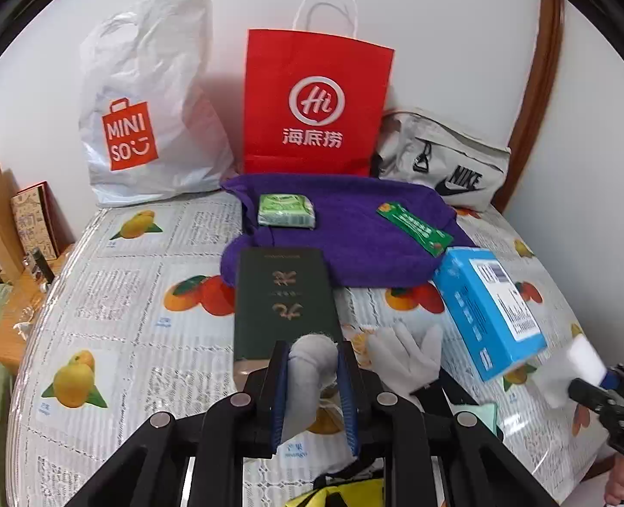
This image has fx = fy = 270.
The dark green box near (x=284, y=300) lies at roughly 7.6 in from the camera.
Measured point to point, the small green tissue pack near (x=286, y=210) and the white glove near (x=407, y=352) are 8.8 in apart.
In terms of distance to the camera, between the red paper bag near (x=316, y=102) and the white glove near (x=407, y=352) the larger belongs to the red paper bag.
The grey Nike pouch near (x=445, y=159) and the purple towel near (x=360, y=237) are 10.5 in apart.
